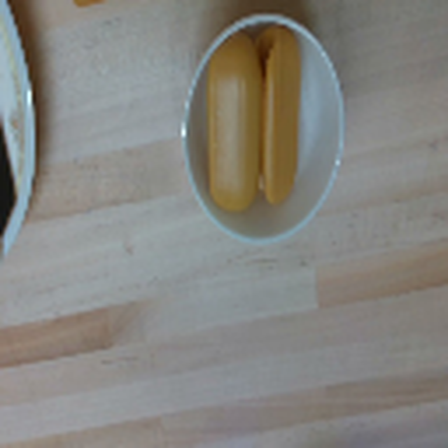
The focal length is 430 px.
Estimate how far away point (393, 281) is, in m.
0.398
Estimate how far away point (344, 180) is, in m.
0.361
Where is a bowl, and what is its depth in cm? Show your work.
Position in the image: (320, 145)
Endpoints: (183, 129), (341, 129)
Span in pixels = 341 - 183 = 158 px
Physical span ≈ 11.2 cm
Depth = focal length · physical span / span in pixels = 430 · 11.2 / 158 = 30.5 cm
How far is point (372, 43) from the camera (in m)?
0.327
